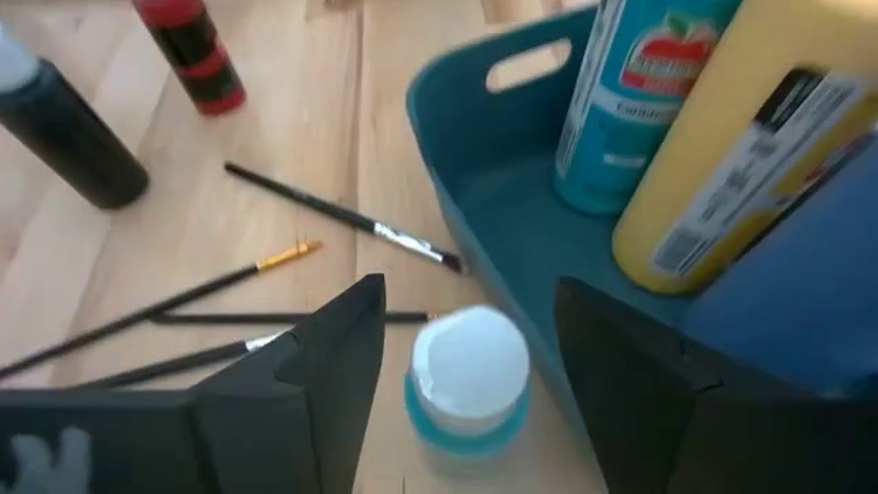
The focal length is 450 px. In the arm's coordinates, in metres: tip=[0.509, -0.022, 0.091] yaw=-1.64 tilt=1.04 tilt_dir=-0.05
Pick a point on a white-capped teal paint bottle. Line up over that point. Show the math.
White-capped teal paint bottle: at (467, 378)
Going straight down, the gripper lands at: (478, 324)
Error right in the image ≈ -0.003 m
Error up in the image ≈ -0.014 m
Image right, in the arm's axes = (cos(yaw), sin(yaw)) = (cos(-1.64), sin(-1.64)) = (-0.069, -0.998)
Image up, in the arm's axes = (-sin(yaw), cos(yaw)) = (0.998, -0.069)
Move = error right · image right + error up · image up = -0.003 · (-0.069, -0.998) + (-0.014) · (0.998, -0.069) = (-0.014, 0.004) m
Goal = tip + move = (0.509, -0.022) + (-0.014, 0.004) = (0.495, -0.018) m
Distance to move = √((-0.014)² + 0.004²) = 0.015 m
Lined up to begin with (within 0.02 m)? 0.015 < 0.02, so yes
